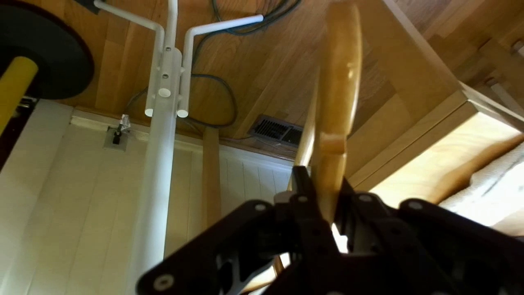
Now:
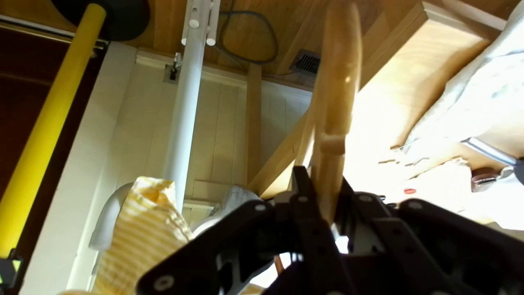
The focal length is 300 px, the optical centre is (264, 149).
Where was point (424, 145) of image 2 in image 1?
hidden
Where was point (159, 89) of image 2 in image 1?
[99, 155]
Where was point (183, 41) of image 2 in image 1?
[148, 112]
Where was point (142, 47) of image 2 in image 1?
[80, 106]
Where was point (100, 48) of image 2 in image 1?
[26, 106]
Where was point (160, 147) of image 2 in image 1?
[96, 227]
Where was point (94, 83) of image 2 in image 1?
[11, 148]
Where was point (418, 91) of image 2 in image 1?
[440, 183]
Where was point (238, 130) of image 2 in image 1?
[193, 201]
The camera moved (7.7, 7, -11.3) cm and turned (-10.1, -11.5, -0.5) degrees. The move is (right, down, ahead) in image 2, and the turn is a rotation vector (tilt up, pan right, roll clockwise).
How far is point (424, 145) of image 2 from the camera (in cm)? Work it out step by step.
Match in image 1: hidden, so can't triangulate
Depth ≈ 58.6 cm
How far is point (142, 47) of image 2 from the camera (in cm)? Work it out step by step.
Match in image 1: (80, 106)
Lens distortion: small
Without the rotation = (80, 106) rotated by (10.1, 11.5, 0.5) degrees = (150, 56)
Shift in y = 56 - 47 = 9 px, too small to triangulate
Depth ≈ 130.5 cm
